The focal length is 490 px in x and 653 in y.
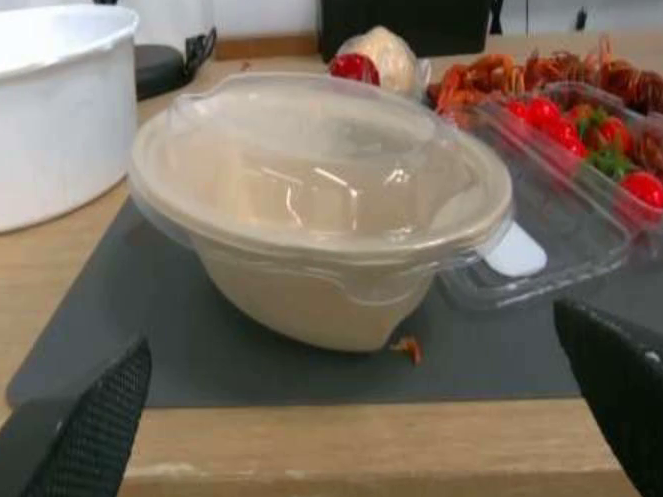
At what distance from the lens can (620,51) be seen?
26.99 inches

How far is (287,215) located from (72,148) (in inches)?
7.71

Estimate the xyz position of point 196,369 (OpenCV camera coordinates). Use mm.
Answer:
(-70, 47, 247)

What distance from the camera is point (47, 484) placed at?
0.242ft

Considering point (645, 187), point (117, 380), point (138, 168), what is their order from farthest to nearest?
1. point (645, 187)
2. point (138, 168)
3. point (117, 380)

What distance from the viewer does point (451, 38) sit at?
688mm

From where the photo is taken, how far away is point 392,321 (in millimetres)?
234

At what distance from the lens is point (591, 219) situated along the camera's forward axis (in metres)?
0.315

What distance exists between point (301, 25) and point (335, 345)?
0.577 metres

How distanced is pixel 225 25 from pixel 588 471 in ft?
2.228

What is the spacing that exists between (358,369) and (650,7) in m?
3.194

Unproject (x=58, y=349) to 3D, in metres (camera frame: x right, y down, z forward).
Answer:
(-0.153, 0.042, 0.262)

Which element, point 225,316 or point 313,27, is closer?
point 225,316

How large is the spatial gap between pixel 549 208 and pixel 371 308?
17.6cm

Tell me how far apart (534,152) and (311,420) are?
0.796 feet

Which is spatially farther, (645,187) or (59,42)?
(59,42)

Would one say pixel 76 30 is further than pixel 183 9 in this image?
No

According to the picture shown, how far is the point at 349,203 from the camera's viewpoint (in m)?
0.271

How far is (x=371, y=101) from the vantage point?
0.957 feet

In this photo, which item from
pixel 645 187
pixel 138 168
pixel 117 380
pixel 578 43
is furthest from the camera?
pixel 578 43

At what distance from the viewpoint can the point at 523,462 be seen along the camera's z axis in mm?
202

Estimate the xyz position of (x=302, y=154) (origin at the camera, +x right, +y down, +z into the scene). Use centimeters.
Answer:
(-1.8, -4.2, 29.4)

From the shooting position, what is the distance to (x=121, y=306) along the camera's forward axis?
11.29 inches
